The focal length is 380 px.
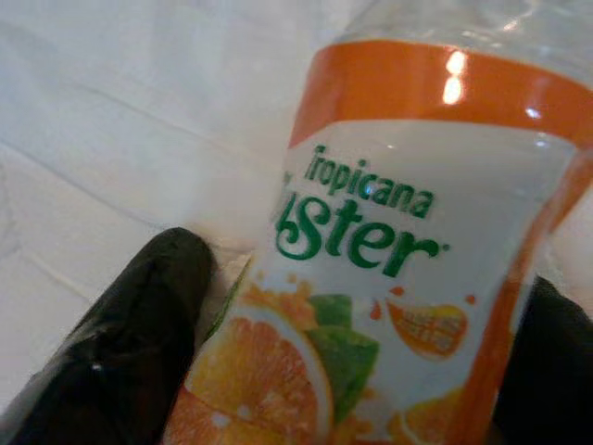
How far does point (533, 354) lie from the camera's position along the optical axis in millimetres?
63

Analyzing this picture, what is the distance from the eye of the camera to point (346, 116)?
70 millimetres

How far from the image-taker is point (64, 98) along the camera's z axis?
0.117 meters

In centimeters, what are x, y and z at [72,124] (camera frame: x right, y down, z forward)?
(-6.6, -2.9, 11.4)

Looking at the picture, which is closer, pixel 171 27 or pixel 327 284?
pixel 327 284

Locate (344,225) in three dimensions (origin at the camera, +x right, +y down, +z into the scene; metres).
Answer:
(0.008, 0.001, 0.062)

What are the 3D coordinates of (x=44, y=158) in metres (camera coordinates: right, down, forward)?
(-0.075, -0.018, 0.114)

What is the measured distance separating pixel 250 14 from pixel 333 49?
52mm

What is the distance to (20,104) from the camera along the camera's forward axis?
0.119 meters

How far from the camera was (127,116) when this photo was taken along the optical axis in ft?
0.367

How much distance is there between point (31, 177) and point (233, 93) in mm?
66

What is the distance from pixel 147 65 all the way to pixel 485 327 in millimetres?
114

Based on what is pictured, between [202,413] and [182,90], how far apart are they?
0.088 meters

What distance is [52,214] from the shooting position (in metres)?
0.110

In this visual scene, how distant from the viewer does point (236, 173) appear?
0.342ft

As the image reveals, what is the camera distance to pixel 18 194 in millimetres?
112

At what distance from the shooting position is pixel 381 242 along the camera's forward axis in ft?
0.199

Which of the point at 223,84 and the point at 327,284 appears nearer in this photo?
the point at 327,284

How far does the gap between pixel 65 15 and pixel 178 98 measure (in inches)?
2.01

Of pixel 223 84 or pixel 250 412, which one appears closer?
pixel 250 412
